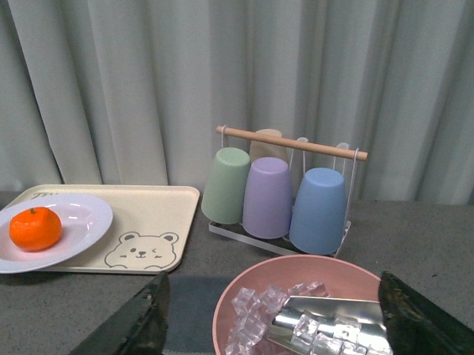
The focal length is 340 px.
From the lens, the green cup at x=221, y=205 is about 526 mm away.
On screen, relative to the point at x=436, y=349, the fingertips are higher.
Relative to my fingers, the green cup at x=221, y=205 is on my left.
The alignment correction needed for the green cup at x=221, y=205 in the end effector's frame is 38 mm to the left and 194 mm down.
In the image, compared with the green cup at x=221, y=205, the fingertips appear lower.
